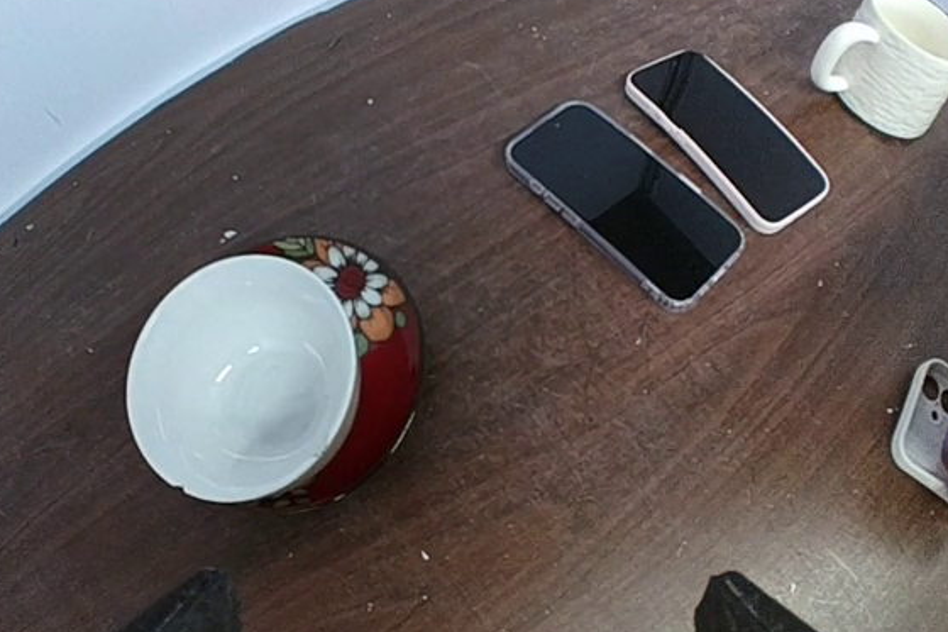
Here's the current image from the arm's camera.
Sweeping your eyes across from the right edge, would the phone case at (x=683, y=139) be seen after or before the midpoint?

before

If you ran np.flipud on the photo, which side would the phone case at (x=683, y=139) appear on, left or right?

right

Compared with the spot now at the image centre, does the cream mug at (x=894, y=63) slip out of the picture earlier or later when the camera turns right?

later

